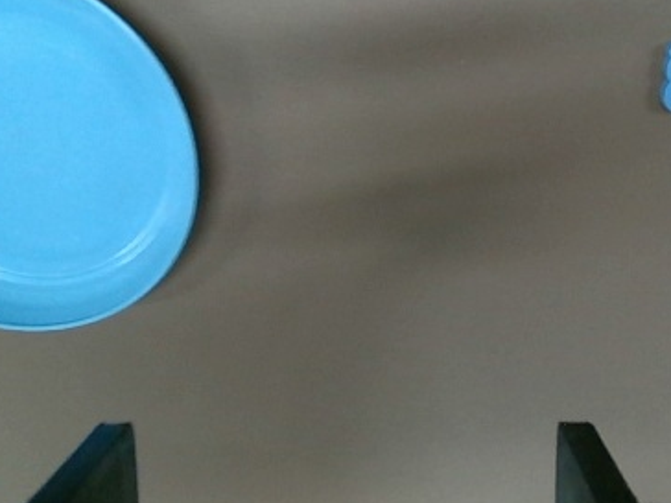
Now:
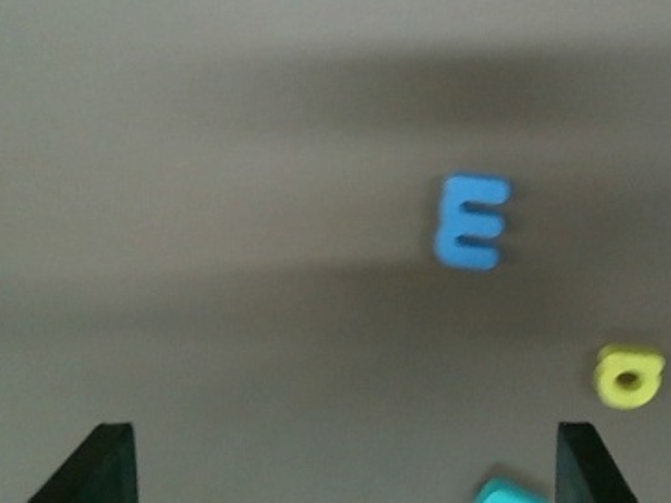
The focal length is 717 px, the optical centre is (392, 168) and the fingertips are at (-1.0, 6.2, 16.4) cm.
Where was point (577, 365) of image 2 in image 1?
out of view
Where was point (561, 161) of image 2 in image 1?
out of view
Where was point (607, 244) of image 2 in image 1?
out of view
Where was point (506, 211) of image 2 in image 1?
out of view
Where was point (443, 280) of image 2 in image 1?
[668, 124]
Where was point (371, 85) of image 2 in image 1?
out of view
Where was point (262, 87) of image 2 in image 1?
[509, 7]
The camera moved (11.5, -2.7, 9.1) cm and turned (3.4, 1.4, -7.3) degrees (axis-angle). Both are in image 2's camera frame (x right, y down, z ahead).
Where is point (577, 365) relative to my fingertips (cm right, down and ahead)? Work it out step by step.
Same point in image 1: out of view, so can't triangulate
Depth by eye ~ 29.7 cm
Right of the camera = (x - centre x) * depth / focal length = (577 - 392) * 29.7 / 717 = 7.7 cm
Down from the camera = (y - centre y) * depth / focal length = (365 - 168) * 29.7 / 717 = 8.2 cm
From the fingertips = (right, down, depth) - fingertips = (7.7, 8.2, 29.7) - (-1.0, 6.2, 16.4) = (8.7, 2.0, 13.3) cm
Between the fingers? no
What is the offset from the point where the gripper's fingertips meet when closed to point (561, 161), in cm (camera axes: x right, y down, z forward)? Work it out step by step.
Same point in image 1: out of view, so can't triangulate
Depth by eye ~ 27.3 cm
Right of the camera = (x - centre x) * depth / focal length = (561 - 392) * 27.3 / 717 = 6.4 cm
Down from the camera = (y - centre y) * depth / focal length = (161 - 168) * 27.3 / 717 = -0.3 cm
From the fingertips = (right, down, depth) - fingertips = (6.4, -0.3, 27.3) - (-1.0, 6.2, 16.4) = (7.4, -6.5, 10.9) cm
Between the fingers? no
